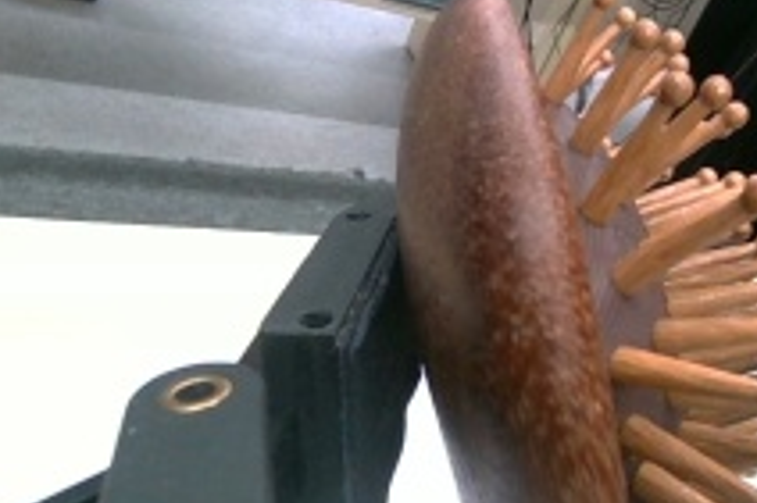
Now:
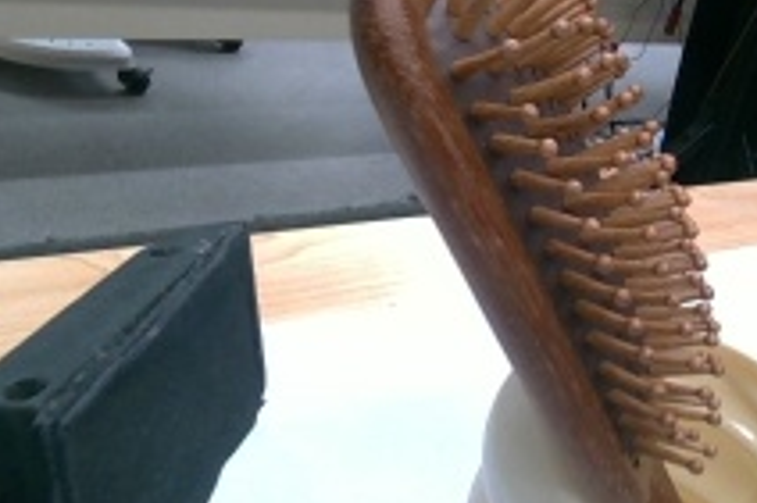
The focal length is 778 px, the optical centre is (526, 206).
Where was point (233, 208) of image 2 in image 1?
[166, 145]
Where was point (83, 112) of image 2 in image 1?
[23, 5]
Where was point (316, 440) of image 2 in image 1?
out of view
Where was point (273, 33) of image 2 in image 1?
out of view
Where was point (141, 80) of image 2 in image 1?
out of view
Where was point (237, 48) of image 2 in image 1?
out of view
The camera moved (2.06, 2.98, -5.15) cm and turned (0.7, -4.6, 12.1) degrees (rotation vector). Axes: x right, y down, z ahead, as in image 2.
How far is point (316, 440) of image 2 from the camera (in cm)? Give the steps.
Match in image 1: out of view, so can't triangulate
Estimated depth ≈ 29.5 cm
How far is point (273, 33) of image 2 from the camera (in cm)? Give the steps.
Match in image 1: out of view, so can't triangulate
Estimated depth ≈ 137.2 cm
